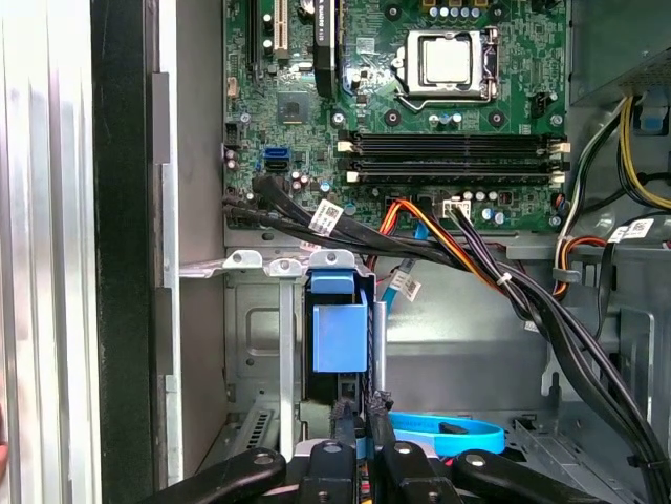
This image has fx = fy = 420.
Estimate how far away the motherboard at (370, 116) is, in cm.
30.2
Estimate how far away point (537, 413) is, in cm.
32.2
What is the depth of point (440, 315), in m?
0.320
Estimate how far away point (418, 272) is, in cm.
31.8
